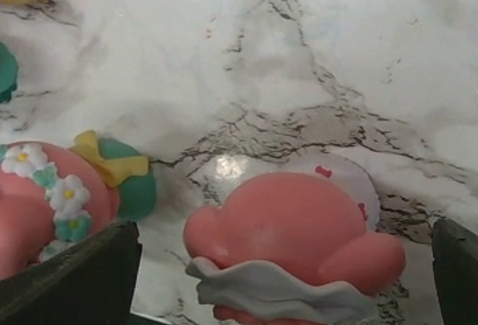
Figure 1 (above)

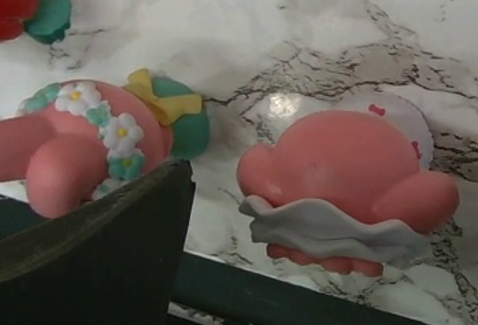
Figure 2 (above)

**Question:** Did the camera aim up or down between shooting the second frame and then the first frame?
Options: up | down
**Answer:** up

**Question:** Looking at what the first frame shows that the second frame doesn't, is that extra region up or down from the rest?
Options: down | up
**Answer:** up

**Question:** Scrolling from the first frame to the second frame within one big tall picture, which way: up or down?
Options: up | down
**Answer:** down

